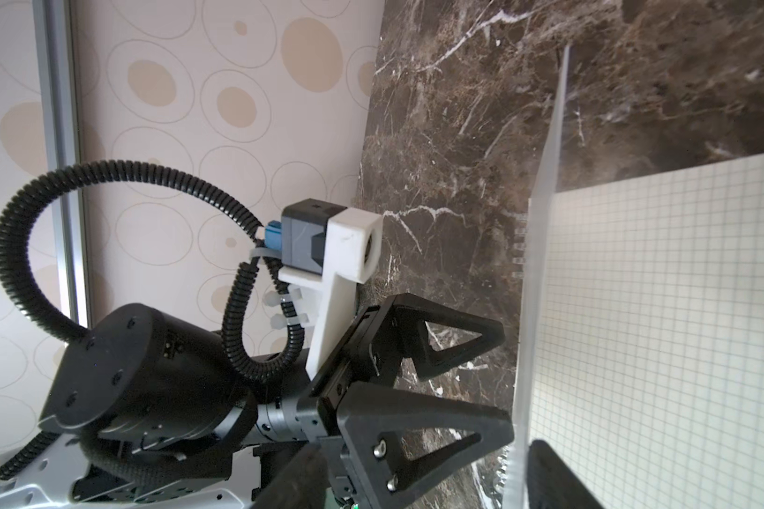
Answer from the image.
What's the approach distance from the fingertips to the larger white lined notebook near 700,373 in cm?
4.7 centimeters
Is the robot's tool lined up with the larger white lined notebook near 700,373, allowing 5 centimeters of error?
no
